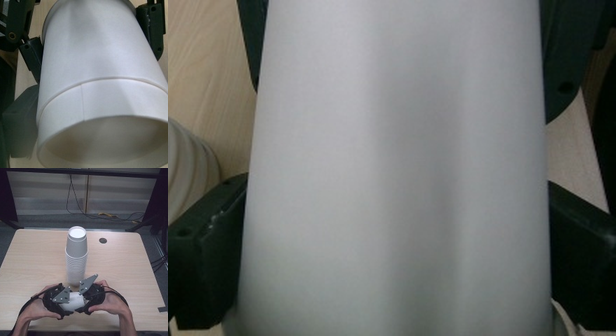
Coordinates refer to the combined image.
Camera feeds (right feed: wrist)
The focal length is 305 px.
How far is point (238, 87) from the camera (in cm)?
20.7
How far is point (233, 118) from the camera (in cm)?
19.8
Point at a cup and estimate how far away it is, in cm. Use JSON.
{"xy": [395, 168], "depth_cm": 5.4}
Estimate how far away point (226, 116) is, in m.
0.20
